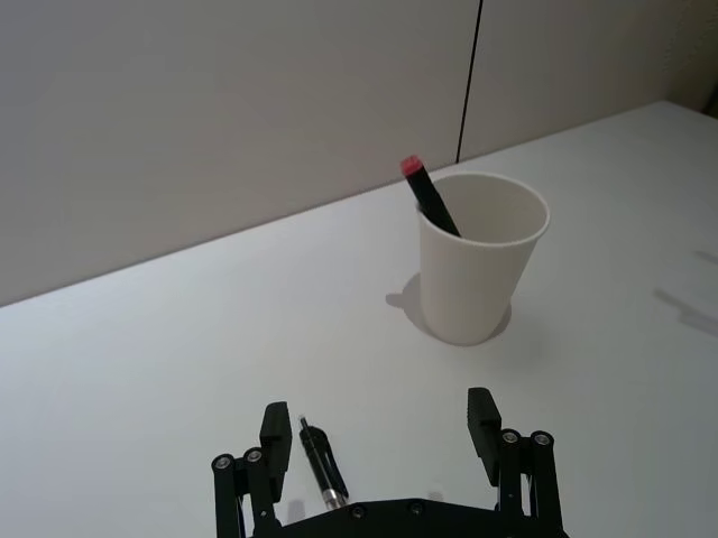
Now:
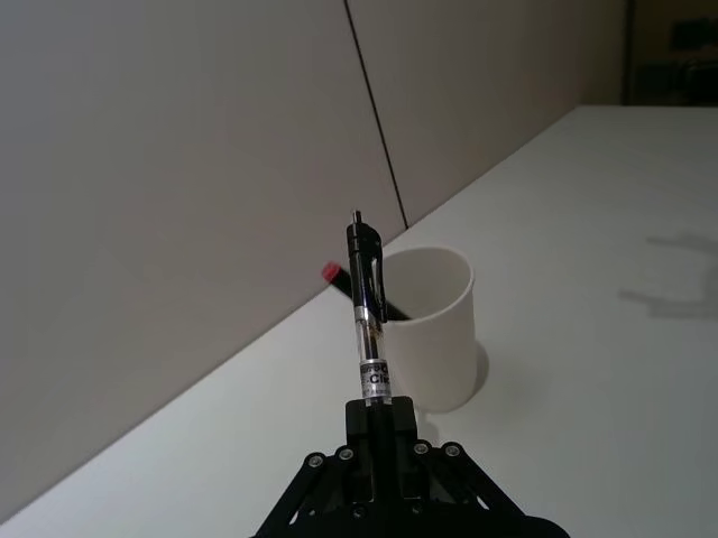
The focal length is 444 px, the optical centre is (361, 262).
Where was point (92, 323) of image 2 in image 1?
[117, 183]
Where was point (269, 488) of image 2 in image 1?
[264, 391]
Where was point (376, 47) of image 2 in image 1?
out of view
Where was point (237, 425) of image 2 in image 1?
[240, 325]
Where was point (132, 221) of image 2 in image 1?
[188, 91]
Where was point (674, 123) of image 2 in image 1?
out of view
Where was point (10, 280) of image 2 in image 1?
[50, 111]
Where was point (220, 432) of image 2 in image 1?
[222, 326]
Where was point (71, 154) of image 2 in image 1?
out of view
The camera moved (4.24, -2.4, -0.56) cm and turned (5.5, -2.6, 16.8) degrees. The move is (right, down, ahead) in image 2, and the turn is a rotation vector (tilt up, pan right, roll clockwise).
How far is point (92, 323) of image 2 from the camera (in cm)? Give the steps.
Match in image 1: (117, 183)
Lens distortion: small
With the camera's turn undone = (117, 183) rotated by (-5.5, 2.6, -16.8) degrees = (138, 296)
Parallax in x = 138 - 92 = 46 px
Pixels from centre = 138 - 361 = -223 px
Depth = (focal length · move right - pixels from centre · move ahead) / parallax = (444 · 4.24 - (-223) · (-0.56)) / 46 = (1882.56 - 124.88) / 46 = 1757.68 / 46 = 38.2 cm
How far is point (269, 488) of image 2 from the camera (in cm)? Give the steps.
Match in image 1: (264, 391)
Lens distortion: small
With the camera's turn undone = (264, 391) rotated by (-5.5, 2.6, -16.8) degrees = (330, 458)
Parallax in x = 330 - 269 = 61 px
Pixels from centre = 330 - 361 = -31 px
Depth = (focal length · move right - pixels from centre · move ahead) / parallax = (444 · 4.24 - (-31) · (-0.56)) / 61 = (1882.56 - 17.36) / 61 = 1865.2 / 61 = 30.6 cm
